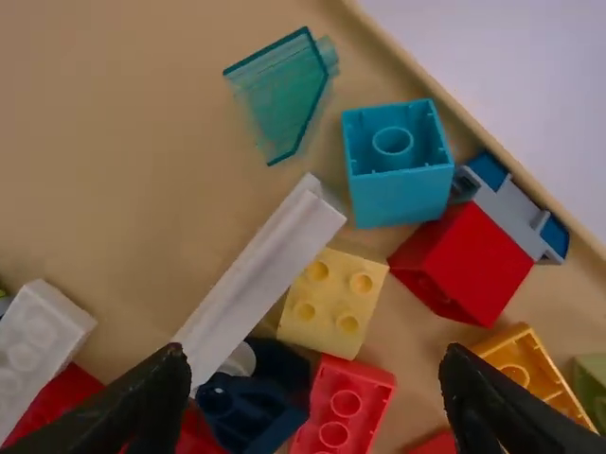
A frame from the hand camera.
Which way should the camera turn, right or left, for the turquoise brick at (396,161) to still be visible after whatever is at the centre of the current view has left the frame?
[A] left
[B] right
B
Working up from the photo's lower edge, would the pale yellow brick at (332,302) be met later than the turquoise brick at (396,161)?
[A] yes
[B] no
B
